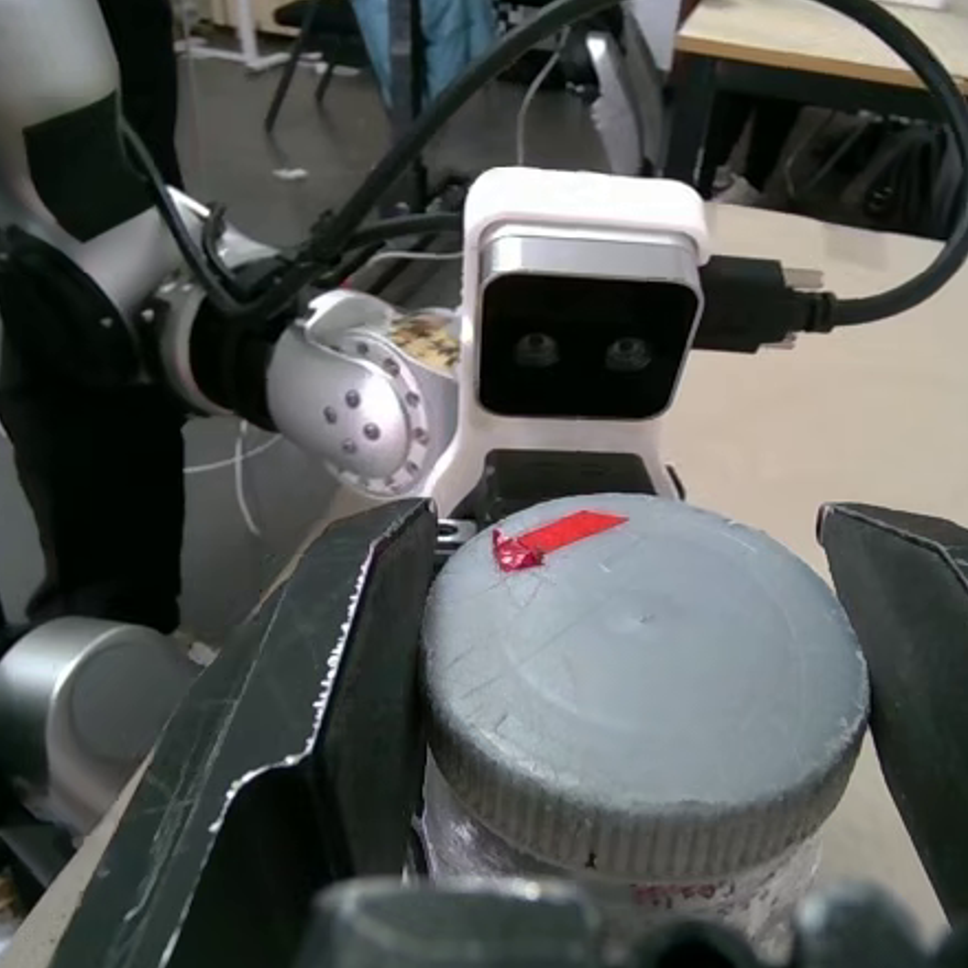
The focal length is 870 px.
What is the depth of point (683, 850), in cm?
7.2
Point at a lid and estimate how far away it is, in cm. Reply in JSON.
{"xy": [647, 689], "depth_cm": 8.0}
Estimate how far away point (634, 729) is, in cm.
7.7
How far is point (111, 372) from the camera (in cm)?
31.1
